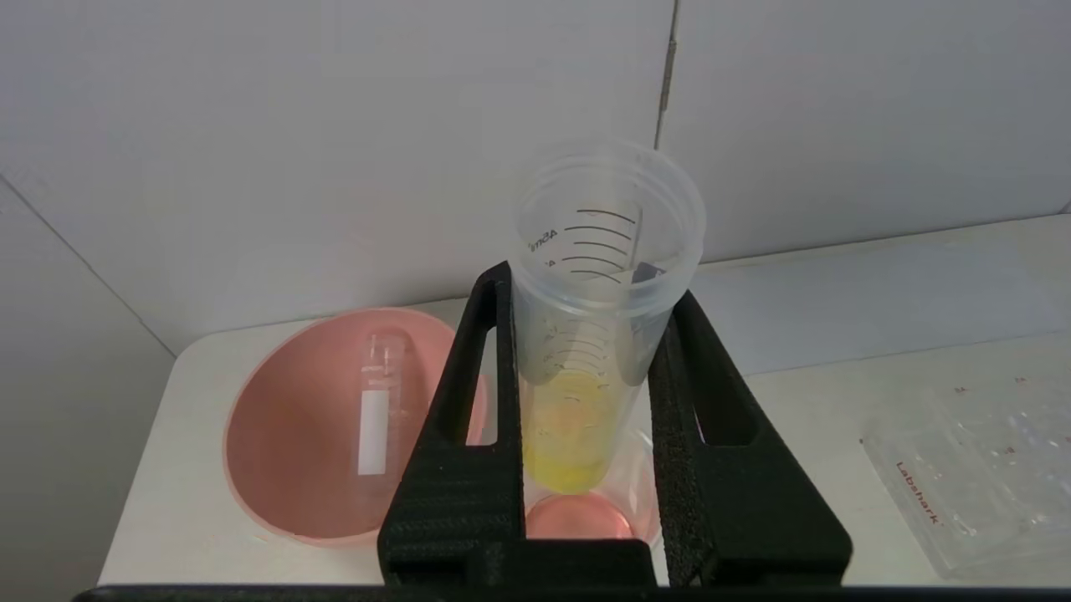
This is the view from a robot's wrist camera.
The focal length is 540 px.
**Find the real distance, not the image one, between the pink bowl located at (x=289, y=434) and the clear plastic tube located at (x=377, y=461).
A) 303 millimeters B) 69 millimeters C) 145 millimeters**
B

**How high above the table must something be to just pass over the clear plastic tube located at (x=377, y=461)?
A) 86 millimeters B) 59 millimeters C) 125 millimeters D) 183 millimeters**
B

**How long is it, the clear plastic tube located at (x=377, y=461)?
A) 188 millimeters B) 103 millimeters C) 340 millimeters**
B

